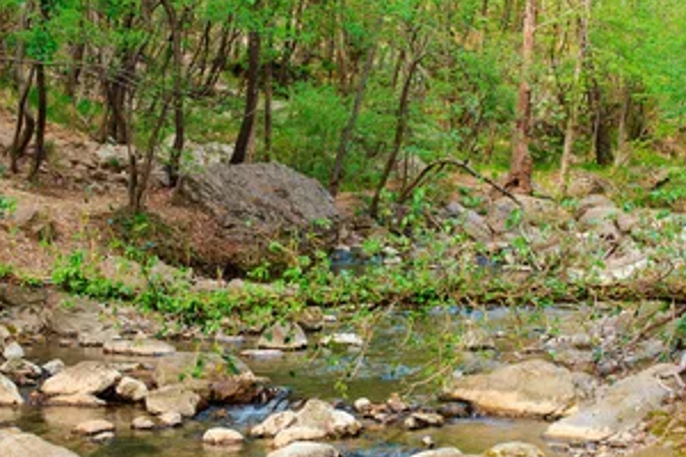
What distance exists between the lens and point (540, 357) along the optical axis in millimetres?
12777

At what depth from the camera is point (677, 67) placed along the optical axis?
17.5 metres

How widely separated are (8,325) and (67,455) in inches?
234

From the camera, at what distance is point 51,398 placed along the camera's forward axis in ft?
34.1

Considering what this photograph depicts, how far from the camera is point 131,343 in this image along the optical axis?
511 inches

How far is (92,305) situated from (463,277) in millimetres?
8422

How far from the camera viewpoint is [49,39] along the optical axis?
15.5 metres

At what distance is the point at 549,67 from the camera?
29.0 metres

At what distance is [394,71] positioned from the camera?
26.4 m

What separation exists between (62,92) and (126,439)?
17.3m

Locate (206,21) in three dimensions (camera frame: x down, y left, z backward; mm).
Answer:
(-4397, 2877, -21293)

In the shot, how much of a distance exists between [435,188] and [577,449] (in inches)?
597

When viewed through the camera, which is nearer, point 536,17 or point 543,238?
point 543,238

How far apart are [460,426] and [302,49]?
21.6 m

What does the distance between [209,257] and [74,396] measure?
7.30 m

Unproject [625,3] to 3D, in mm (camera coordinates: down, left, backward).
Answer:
(-6627, -8314, -29010)

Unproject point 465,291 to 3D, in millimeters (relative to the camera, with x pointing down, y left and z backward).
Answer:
(438, -856, -6941)

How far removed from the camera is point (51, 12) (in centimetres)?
1631

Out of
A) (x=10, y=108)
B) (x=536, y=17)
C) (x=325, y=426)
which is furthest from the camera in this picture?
(x=536, y=17)

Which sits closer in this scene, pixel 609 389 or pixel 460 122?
pixel 609 389

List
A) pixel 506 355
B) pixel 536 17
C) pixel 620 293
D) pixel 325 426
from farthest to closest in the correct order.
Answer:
pixel 536 17 → pixel 506 355 → pixel 325 426 → pixel 620 293

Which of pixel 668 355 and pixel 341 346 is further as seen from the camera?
pixel 341 346

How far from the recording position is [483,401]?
10.7 metres
